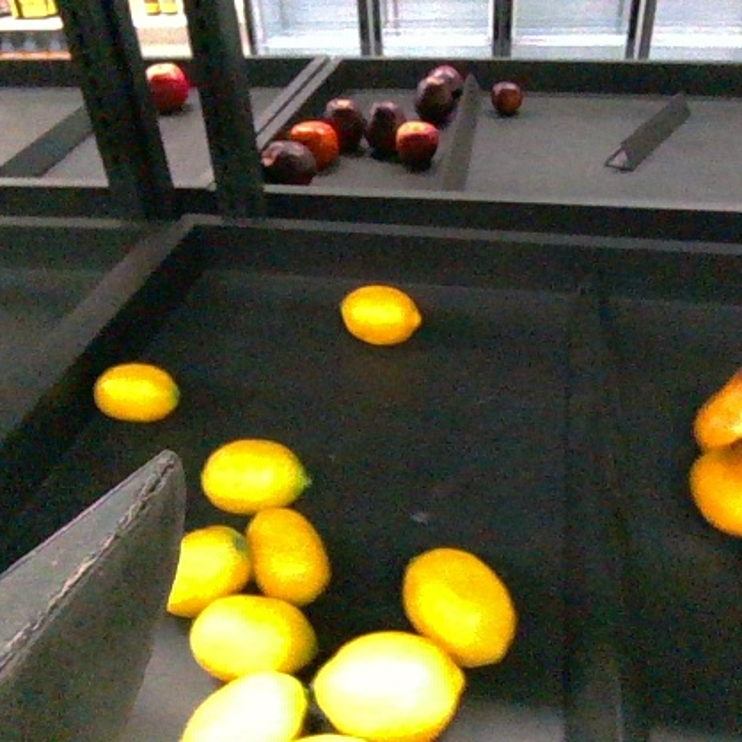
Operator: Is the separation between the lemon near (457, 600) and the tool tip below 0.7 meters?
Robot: Yes
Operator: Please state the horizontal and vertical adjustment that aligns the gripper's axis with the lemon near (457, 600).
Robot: Right 0.019 meters, down 0.331 meters
